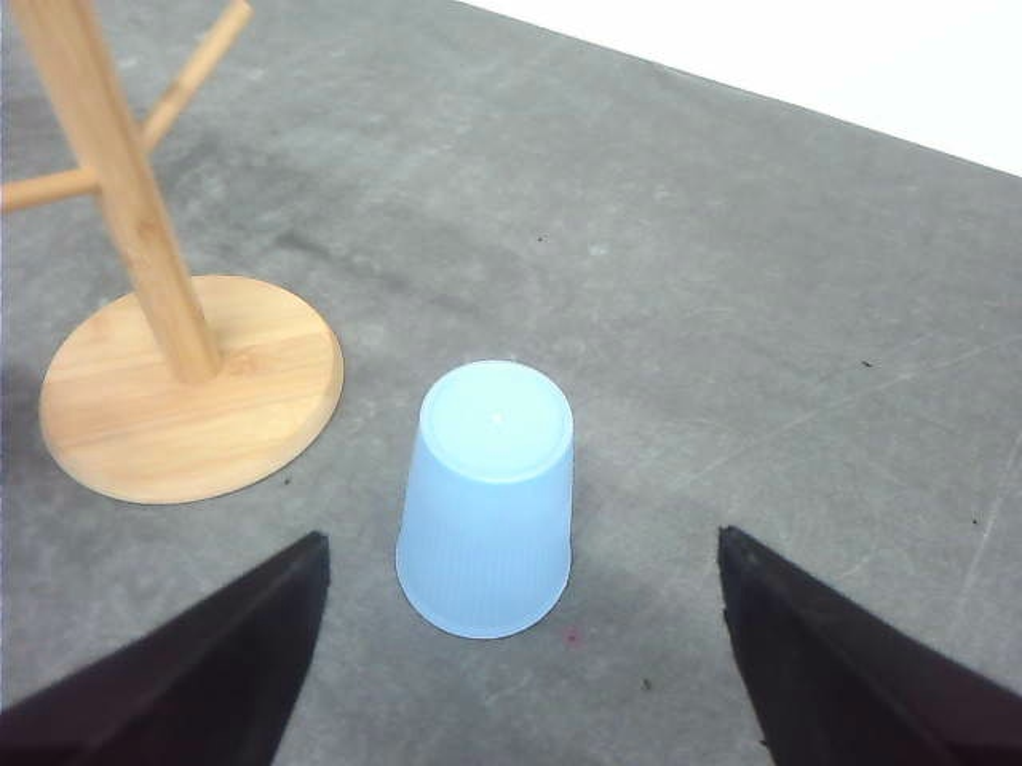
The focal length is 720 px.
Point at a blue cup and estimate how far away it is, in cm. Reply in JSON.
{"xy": [484, 541], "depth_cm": 27.1}
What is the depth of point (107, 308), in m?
0.407
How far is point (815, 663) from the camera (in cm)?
9.2
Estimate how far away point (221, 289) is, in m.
0.423
